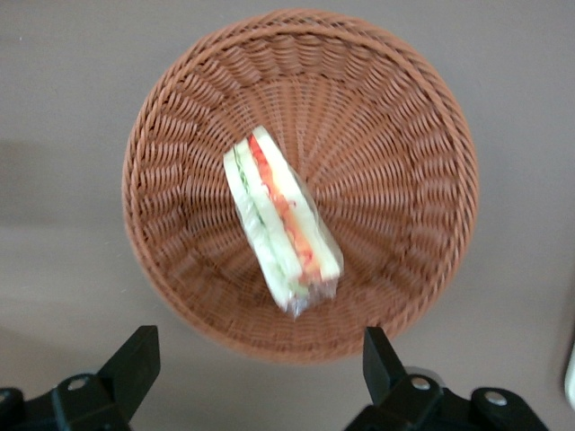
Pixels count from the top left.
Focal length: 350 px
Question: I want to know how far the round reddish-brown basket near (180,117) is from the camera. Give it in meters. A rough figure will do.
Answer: The depth is 0.30m.

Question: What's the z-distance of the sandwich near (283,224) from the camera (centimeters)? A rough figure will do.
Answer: Close to 24cm.

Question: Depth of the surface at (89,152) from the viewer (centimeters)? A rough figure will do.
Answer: About 34cm.

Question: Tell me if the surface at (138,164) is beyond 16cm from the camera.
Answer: Yes

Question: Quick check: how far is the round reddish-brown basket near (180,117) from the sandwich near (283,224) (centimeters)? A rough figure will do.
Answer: Best guess: 14cm.

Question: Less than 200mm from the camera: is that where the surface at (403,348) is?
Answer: No

